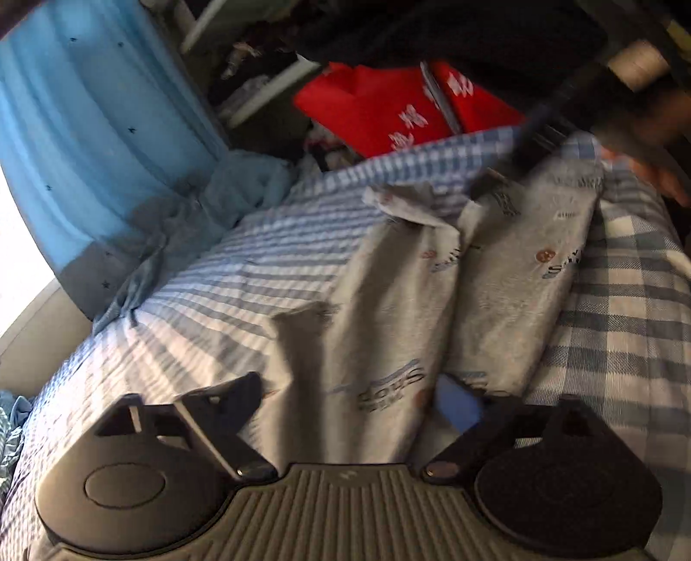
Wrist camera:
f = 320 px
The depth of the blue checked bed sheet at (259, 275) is 18 inches.
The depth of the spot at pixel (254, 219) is 33 inches.
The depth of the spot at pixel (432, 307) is 9 inches.
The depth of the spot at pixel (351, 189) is 25 inches.
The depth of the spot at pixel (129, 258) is 42 inches.
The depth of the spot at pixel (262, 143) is 52 inches.
